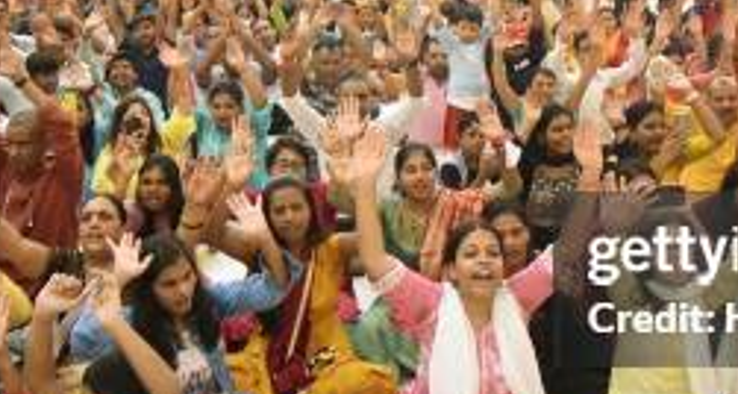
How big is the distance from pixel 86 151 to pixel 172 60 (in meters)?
0.63

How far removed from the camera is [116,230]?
120 inches

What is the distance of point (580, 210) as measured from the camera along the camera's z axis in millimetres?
3436

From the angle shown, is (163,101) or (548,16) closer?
(163,101)

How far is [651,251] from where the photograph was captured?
10.7ft

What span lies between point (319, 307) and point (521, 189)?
945 mm

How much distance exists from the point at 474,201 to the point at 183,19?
346cm

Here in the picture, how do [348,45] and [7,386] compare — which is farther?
[348,45]

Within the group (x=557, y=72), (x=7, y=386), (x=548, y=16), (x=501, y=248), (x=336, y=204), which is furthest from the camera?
(x=548, y=16)

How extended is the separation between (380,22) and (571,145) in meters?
3.05

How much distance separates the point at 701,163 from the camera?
4.37 m

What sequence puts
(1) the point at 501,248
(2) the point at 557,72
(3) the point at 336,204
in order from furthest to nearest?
(2) the point at 557,72, (3) the point at 336,204, (1) the point at 501,248

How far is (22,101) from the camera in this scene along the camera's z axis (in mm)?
4380

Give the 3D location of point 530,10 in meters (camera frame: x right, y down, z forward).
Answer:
(0.97, -1.12, 6.55)

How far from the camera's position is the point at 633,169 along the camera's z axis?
3.67 meters

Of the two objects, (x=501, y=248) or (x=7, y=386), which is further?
(x=501, y=248)

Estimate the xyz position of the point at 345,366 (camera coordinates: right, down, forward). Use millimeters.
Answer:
(-72, 522, 3484)

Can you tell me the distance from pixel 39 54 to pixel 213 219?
2106 mm

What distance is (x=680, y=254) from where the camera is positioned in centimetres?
322

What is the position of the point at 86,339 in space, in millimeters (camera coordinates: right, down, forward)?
(-736, 369, 2934)

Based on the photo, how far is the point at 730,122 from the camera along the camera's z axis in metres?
4.48

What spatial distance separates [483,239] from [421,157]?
938mm

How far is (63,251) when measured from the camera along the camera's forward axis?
3.82m
